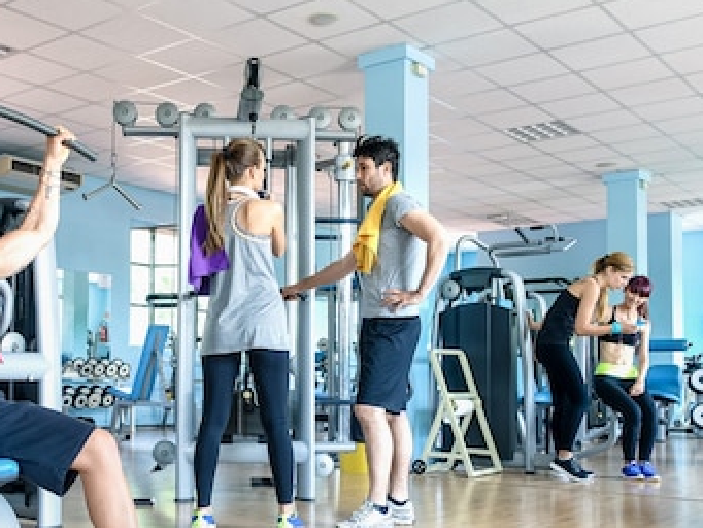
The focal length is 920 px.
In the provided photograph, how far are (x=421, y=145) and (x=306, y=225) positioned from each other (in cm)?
238

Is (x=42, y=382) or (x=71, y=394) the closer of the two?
(x=42, y=382)

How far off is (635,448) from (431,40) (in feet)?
9.17

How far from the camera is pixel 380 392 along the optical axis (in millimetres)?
3218

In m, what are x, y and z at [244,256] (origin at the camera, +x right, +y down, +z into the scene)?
(-0.38, -0.02, 3.20)

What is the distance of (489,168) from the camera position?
9.65m

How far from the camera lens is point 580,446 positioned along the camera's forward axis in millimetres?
6191

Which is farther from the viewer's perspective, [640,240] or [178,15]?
[640,240]

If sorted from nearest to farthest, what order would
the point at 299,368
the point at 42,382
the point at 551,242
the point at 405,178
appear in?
the point at 42,382 < the point at 299,368 < the point at 405,178 < the point at 551,242

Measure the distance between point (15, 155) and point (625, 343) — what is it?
20.1ft

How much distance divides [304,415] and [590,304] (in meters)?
1.94

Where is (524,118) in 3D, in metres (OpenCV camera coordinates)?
(1.42, -1.20, 7.87)

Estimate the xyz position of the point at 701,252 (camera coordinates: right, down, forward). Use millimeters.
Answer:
(5107, -146, 13998)

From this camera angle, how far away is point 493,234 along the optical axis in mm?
14571

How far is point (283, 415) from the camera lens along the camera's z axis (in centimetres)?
312

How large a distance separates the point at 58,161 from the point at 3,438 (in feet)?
2.21

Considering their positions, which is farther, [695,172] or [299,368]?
[695,172]

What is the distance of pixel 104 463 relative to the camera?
6.13ft

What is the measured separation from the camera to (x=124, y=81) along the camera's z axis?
6.72m

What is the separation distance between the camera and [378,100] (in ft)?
20.4

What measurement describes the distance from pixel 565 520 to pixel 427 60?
11.7 ft

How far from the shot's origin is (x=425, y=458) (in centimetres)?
558

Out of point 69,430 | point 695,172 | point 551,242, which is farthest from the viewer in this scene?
point 695,172
